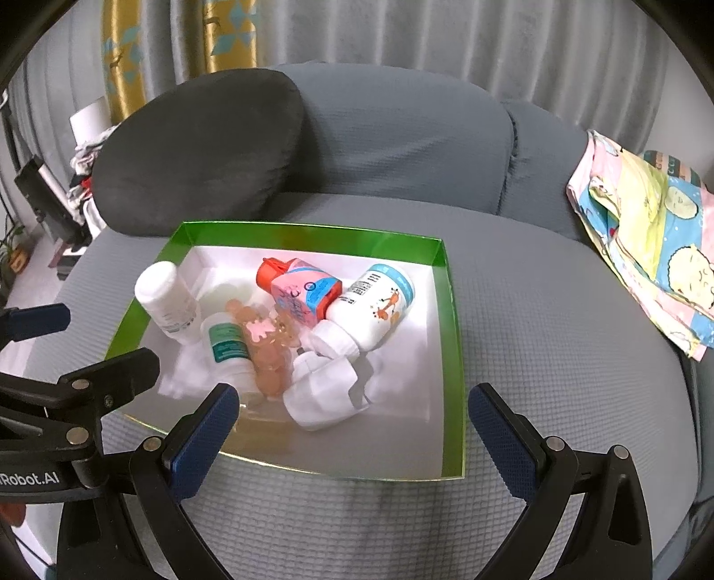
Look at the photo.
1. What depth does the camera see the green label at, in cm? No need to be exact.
21 cm.
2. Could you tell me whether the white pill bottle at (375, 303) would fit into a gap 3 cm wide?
No.
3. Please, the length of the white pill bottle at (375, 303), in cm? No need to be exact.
10 cm.
